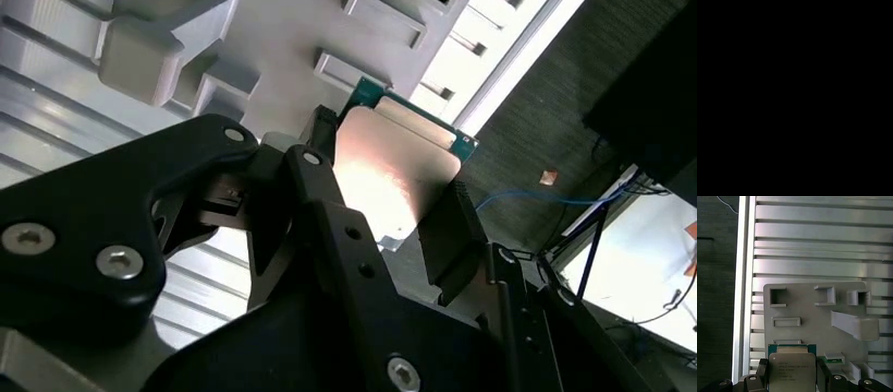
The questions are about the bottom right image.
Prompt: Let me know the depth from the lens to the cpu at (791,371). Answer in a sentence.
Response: In this image, the depth of the cpu at (791,371) is roughly 13.9 cm.

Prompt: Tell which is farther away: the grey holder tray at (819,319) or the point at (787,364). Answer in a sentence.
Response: Of the grey holder tray at (819,319) and the point at (787,364), the more remote from the camera is the grey holder tray at (819,319).

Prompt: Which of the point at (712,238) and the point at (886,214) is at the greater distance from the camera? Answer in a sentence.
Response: Of the point at (712,238) and the point at (886,214), the one sitting further away is the point at (712,238).

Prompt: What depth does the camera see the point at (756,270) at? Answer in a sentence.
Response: Relative to the camera, the point at (756,270) sits at a depth of 34.4 cm.

